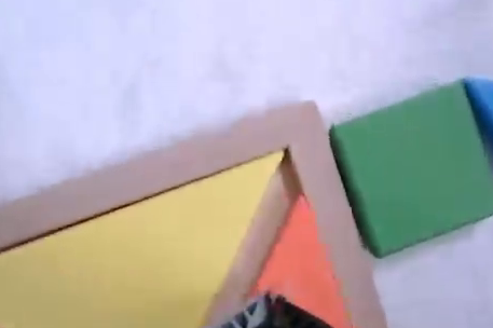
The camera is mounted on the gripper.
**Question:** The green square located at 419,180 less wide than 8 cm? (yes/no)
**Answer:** yes

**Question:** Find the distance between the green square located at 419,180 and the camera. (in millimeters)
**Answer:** Close to 119 mm.

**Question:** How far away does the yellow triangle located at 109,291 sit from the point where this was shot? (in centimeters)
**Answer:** About 11.7 cm from the camera.

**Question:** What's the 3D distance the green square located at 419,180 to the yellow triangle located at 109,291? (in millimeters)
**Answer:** Around 79 mm, point to point.

